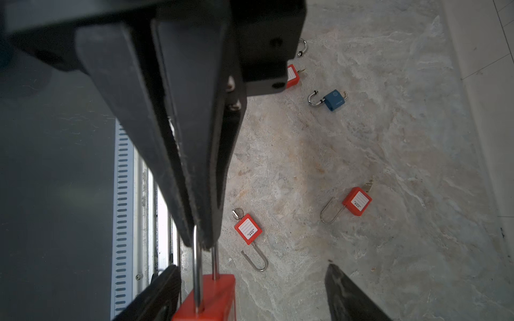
**In terms of the image's left and right, which way does the key at pixel <237, 213> go to reach the blue padlock at pixel <335, 99>?**
right

**gripper goes 100 millimeters forward, fingertips past the key at pixel <237, 213>?**
No

**In the image, is the key at pixel <237, 213> up or down from the blue padlock at pixel <335, 99>?**
down

